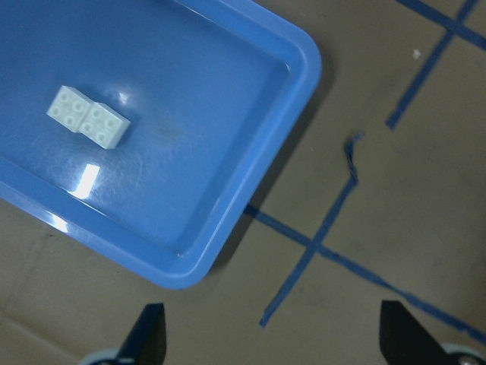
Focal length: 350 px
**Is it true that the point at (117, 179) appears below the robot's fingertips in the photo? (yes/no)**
No

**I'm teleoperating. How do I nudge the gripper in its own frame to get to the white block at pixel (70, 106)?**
17.4 centimetres to the left, 10.9 centimetres up, 18.0 centimetres forward

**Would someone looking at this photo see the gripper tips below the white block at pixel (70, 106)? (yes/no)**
Yes

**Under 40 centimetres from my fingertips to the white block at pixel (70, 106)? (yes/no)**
Yes

